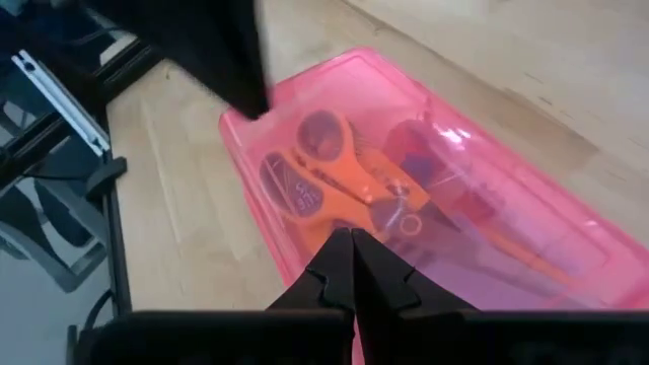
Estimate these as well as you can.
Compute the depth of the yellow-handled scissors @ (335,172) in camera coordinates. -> 25.5 cm.
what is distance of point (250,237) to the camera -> 26.0 cm.
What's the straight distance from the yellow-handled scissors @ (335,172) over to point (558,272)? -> 15.2 cm.
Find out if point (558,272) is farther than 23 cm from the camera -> No.
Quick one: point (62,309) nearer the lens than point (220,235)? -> No.
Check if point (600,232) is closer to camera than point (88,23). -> Yes.
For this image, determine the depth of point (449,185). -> 21.2 cm.
